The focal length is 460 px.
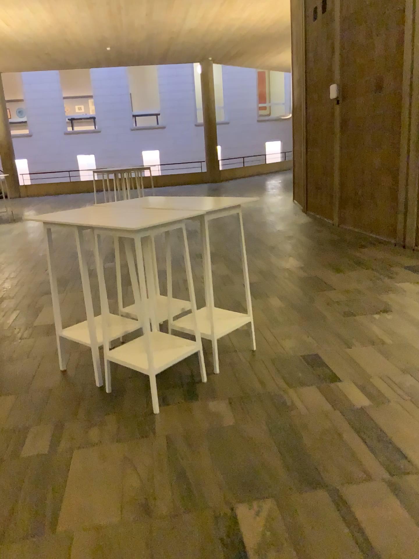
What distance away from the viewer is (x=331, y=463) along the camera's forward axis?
7.56ft

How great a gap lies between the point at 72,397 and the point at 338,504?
72.0 inches

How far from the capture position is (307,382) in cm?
310

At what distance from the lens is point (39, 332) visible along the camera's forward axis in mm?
4340

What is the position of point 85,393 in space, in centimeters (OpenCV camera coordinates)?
(-84, 81, 314)

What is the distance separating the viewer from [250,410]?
110 inches

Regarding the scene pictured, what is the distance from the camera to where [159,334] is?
329 centimetres

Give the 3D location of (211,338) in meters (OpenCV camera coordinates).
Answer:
(0.02, 0.46, 3.28)

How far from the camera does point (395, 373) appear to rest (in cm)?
313

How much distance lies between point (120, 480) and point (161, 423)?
1.61ft

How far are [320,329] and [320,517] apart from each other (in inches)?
81.9

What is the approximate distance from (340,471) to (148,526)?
0.94 m

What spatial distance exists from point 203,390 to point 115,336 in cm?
78

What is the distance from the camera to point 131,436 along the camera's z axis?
103 inches

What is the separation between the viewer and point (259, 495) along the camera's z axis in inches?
83.4

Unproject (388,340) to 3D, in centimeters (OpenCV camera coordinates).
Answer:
(141, 53, 363)

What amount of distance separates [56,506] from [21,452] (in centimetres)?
54

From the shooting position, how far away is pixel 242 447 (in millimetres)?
2459
